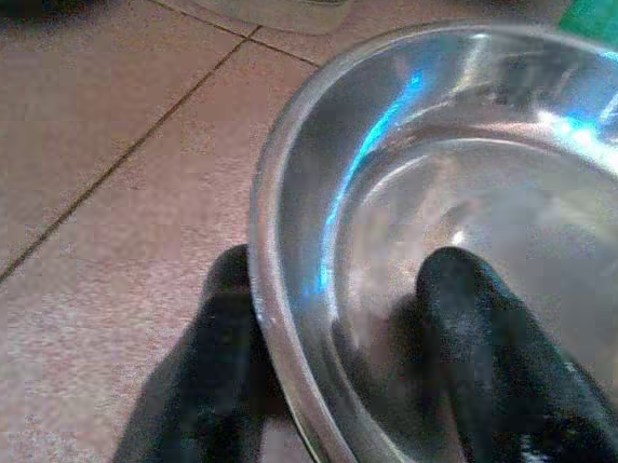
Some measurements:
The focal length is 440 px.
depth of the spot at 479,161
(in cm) I'd say 14.6 cm.
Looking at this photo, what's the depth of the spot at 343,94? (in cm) The camera is 11.5 cm from the spot at 343,94.
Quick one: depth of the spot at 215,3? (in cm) Its depth is about 17.9 cm.
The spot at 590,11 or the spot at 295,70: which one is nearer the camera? That's the spot at 295,70.
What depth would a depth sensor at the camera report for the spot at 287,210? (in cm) It's about 9.5 cm away.
